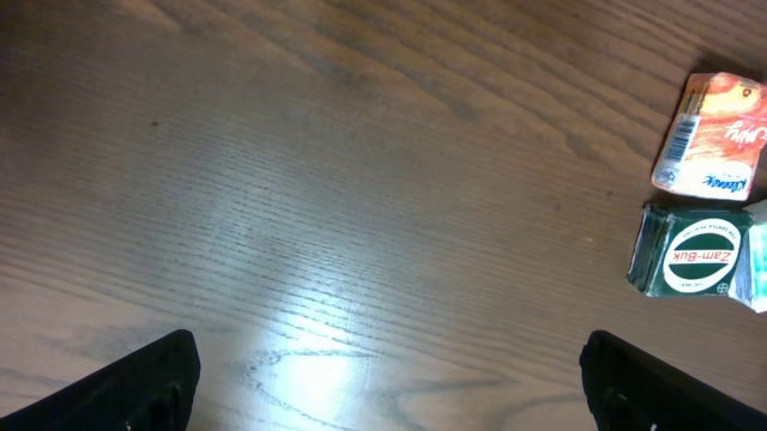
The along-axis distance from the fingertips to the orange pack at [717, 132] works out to 163mm.
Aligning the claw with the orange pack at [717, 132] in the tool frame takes 202mm right and 15mm up.
